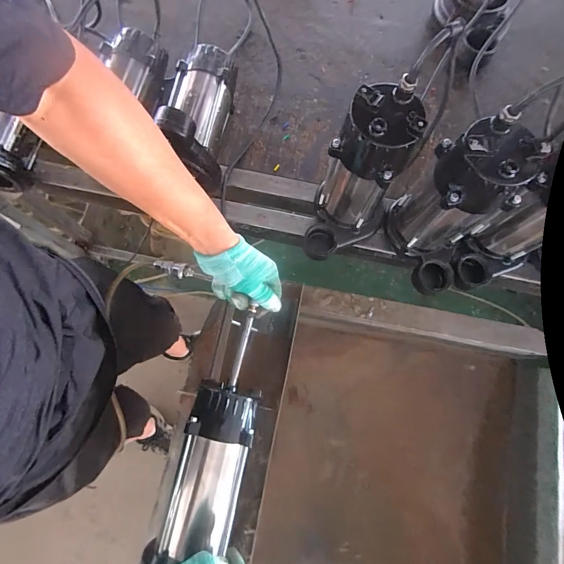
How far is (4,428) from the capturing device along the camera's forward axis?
0.28m

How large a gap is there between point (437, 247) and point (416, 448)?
0.40 metres

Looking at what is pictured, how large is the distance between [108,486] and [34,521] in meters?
0.29

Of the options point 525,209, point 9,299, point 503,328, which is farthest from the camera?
point 503,328

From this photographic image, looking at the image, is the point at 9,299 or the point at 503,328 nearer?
the point at 9,299

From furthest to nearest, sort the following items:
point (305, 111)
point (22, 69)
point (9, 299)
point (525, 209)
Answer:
point (305, 111) > point (525, 209) > point (9, 299) > point (22, 69)

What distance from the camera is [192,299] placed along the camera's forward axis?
1314 millimetres

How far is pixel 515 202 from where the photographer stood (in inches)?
15.14

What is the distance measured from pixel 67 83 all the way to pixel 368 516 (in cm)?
78.9

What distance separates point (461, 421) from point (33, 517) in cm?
140.0

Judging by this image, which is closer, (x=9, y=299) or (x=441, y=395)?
(x=9, y=299)

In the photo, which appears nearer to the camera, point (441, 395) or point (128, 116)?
point (128, 116)

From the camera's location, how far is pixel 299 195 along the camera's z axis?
1.938 ft

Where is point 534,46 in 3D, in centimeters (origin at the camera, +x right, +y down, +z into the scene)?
(54.8, -51.3, 71.7)

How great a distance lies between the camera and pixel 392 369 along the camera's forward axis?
27.05 inches

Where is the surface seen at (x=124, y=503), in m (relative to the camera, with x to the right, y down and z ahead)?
(-0.543, 0.762, 1.140)

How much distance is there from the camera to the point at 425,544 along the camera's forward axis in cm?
58.5

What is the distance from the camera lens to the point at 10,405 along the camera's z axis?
27.8cm

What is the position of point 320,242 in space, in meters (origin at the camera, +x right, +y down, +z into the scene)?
(0.066, -0.068, 0.569)

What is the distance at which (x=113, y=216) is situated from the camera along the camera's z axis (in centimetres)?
138.8

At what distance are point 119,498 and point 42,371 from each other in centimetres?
108.7

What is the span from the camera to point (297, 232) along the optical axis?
0.58 meters

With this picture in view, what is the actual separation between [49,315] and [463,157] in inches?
18.72
